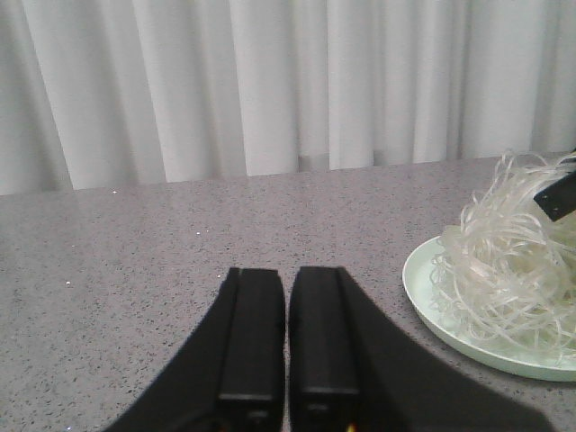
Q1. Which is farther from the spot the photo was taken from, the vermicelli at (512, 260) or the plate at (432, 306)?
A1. plate

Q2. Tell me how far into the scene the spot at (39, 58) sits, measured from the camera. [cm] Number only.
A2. 64.7

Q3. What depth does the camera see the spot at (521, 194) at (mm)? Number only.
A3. 334

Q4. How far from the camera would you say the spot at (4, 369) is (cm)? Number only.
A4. 35.1

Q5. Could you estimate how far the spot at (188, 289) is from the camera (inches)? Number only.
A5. 17.0

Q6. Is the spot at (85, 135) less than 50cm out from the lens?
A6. No

